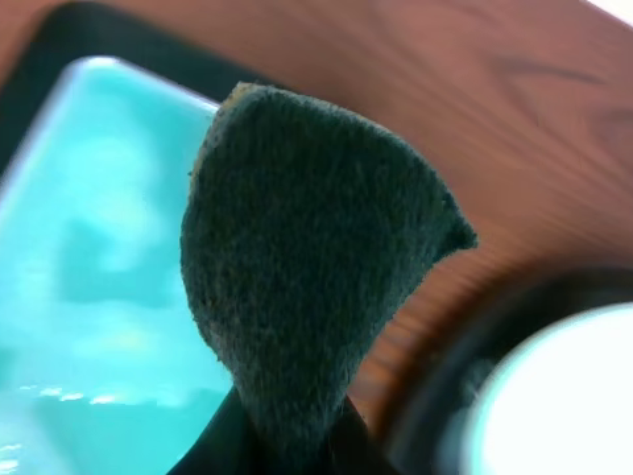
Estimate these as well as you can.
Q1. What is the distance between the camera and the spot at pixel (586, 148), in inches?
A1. 12.6 inches

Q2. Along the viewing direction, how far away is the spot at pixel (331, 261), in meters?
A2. 0.071 meters

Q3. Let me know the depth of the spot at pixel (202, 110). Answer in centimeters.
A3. 23.8 centimeters

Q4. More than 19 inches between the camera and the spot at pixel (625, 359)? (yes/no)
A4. no

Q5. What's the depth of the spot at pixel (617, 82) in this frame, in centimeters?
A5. 34.2 centimeters

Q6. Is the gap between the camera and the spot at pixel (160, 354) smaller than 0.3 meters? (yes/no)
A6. yes

